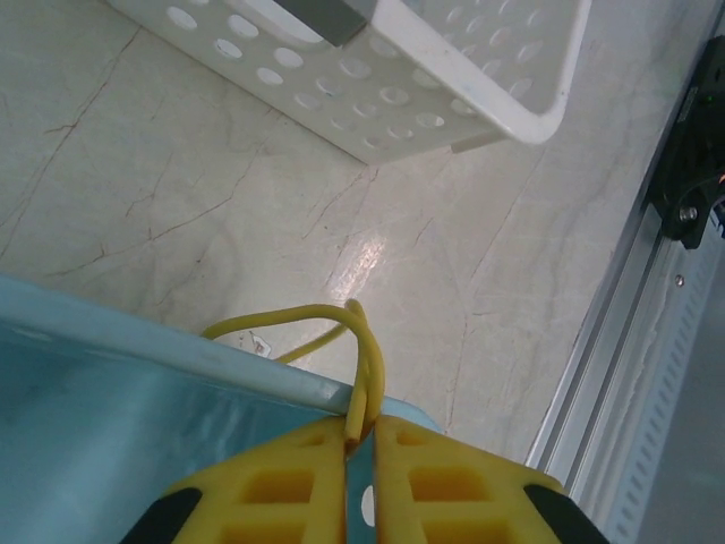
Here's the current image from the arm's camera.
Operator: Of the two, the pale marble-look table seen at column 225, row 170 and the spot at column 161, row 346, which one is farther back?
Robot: pale marble-look table seen at column 225, row 170
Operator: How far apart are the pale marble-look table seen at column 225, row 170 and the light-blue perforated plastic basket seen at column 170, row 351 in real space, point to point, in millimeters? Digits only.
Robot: 101
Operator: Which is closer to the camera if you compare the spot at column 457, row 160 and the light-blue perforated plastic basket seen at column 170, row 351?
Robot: light-blue perforated plastic basket seen at column 170, row 351
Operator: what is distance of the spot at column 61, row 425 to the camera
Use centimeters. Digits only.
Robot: 13
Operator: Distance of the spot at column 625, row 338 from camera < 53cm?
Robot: yes
